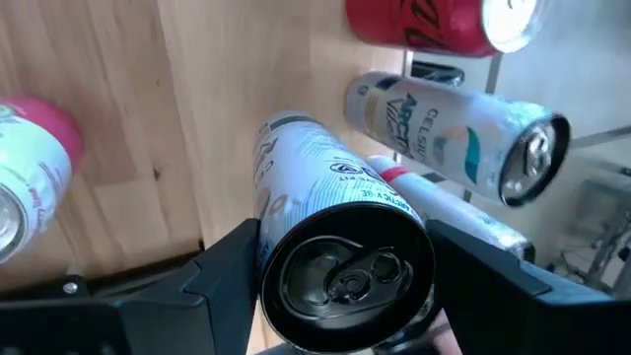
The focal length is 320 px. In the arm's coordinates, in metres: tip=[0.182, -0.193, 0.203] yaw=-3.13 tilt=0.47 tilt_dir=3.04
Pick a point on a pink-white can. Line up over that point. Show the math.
Pink-white can: at (40, 138)
Spot straight below the gripper: (352, 232)
Offset right in the picture ≈ -0.116 m
Offset up in the picture ≈ 0.010 m
Picture right, in the arm's axes = (cos(yaw), sin(yaw)) = (cos(-3.13), sin(-3.13)) = (-1.000, -0.012)
Picture up, in the arm's axes = (-sin(yaw), cos(yaw)) = (0.012, -1.000)
Move = offset right × picture right + offset up × picture up = -0.116 × (-1.000, -0.012) + 0.010 × (0.012, -1.000) = (0.116, -0.009) m
Goal = tip + move = (0.182, -0.193) + (0.116, -0.009) = (0.298, -0.202) m
Distance to move = √(0.116² + (-0.009)²) = 0.116 m
Lined up to begin with (within 0.02 m)? 0.116 ≥ 0.02, so no
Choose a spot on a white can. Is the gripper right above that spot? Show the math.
White can: at (491, 141)
Spot straight below the gripper: (352, 232)
Offset right in the picture ≈ 0.097 m
Offset up in the picture ≈ 0.013 m
Picture right, in the arm's axes = (cos(yaw), sin(yaw)) = (cos(-3.13), sin(-3.13)) = (-1.000, -0.012)
Picture up, in the arm's axes = (-sin(yaw), cos(yaw)) = (0.012, -1.000)
Move = offset right × picture right + offset up × picture up = 0.097 × (-1.000, -0.012) + 0.013 × (0.012, -1.000) = (-0.097, -0.014) m
Goal = tip + move = (0.182, -0.193) + (-0.097, -0.014) = (0.085, -0.207) m
Distance to move = √((-0.097)² + (-0.014)²) = 0.098 m
Lined up (within 0.02 m)? 0.098 ≥ 0.02, so no
